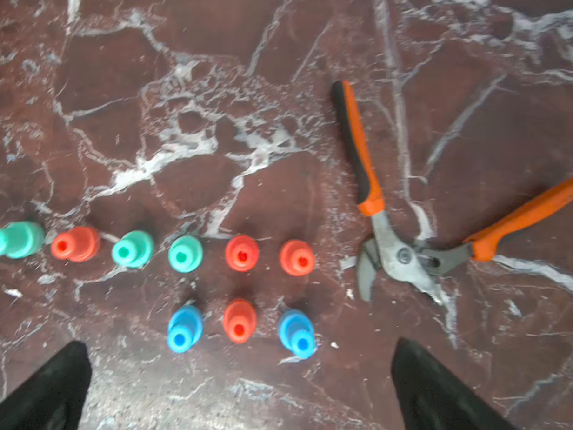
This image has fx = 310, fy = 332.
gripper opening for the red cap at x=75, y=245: 3.4 cm.
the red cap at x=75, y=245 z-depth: 22.8 cm.
